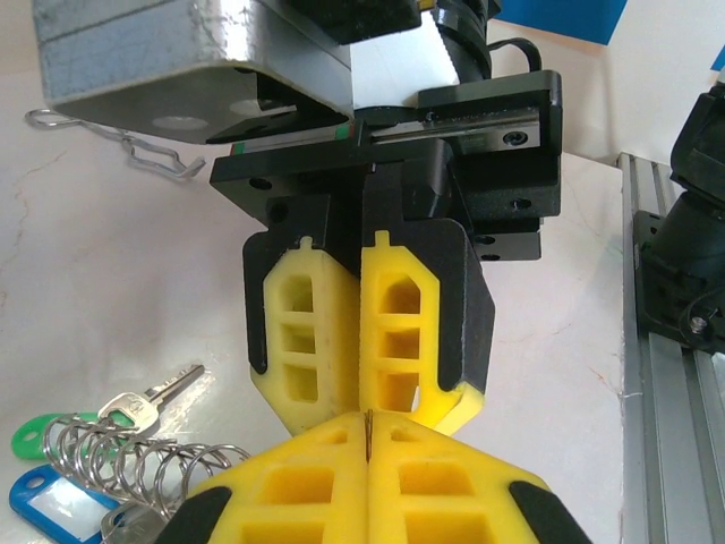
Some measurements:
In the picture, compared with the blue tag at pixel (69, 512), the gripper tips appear higher.
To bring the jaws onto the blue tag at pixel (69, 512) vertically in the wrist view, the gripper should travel 0.090 m down.
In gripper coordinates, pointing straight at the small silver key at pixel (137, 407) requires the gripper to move down.
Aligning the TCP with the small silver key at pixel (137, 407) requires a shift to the left.
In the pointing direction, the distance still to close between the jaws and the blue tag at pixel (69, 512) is 0.046 m.
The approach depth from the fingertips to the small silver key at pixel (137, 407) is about 0.095 m.
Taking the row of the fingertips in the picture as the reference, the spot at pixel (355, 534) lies below it.
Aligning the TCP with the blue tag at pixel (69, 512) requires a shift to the left.
